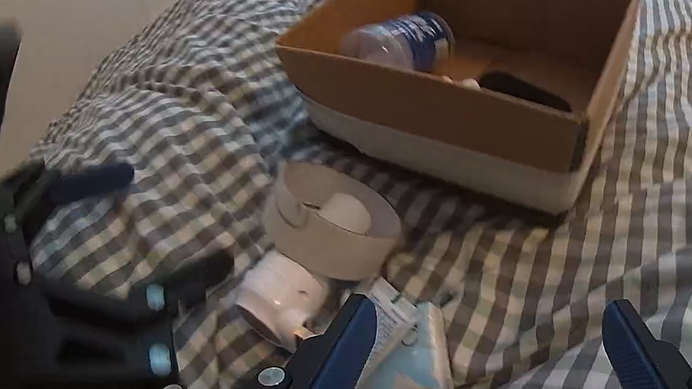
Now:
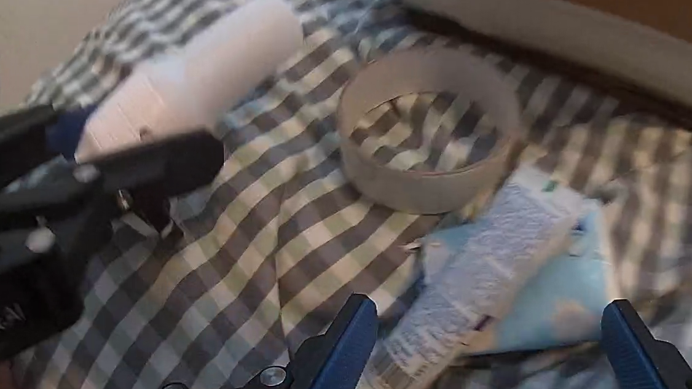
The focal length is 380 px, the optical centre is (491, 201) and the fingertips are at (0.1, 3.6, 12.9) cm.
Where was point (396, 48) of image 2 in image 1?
[306, 168]
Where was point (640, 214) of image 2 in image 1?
[476, 309]
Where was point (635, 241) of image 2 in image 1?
[471, 331]
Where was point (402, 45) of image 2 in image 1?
[313, 164]
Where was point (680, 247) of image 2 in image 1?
[514, 334]
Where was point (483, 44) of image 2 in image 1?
[375, 165]
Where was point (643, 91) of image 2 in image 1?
[502, 200]
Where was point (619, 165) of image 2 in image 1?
[469, 268]
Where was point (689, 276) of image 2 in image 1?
[517, 358]
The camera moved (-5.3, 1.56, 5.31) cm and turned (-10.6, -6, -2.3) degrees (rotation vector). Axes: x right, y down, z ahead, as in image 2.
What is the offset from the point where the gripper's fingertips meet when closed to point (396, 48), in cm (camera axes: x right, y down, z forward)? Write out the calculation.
Same point in image 1: (306, 168)
Lens distortion: too large to triangulate
Depth by eye ≈ 22.0 cm
Right of the camera ≈ -6.0 cm
Down from the camera ≈ -9.7 cm
From the fingertips = (right, down, depth) − fingertips = (-6.0, -9.7, 22.0) − (0.1, 3.6, 12.9) = (-6.1, -13.3, 9.1) cm
Is that point where the fingertips would close? no
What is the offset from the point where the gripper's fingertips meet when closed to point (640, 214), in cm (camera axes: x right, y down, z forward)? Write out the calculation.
Same point in image 1: (476, 309)
Lens distortion: small
With the camera's turn undone = (476, 309) rotated by (10.6, 6, 2.3) degrees = (513, 236)
Disparity in x = 513 − 640 = -127 px
Pixels from centre = 513 − 491 = 22 px
Depth = (focal length × move right − pixels from centre × move ahead) ÷ disparity = (380 × (-5.3) − 22 × 5.31) ÷ (-127) = (-2014 − 116.82) ÷ (-127) = -2130.82 ÷ (-127) = 16.8 cm
Right of the camera ≈ 6.9 cm
Down from the camera ≈ 0.6 cm
From the fingertips = (right, down, depth) − fingertips = (6.9, 0.6, 16.8) − (0.1, 3.6, 12.9) = (6.8, -3.0, 3.9) cm
Is that point where the fingertips would close? no
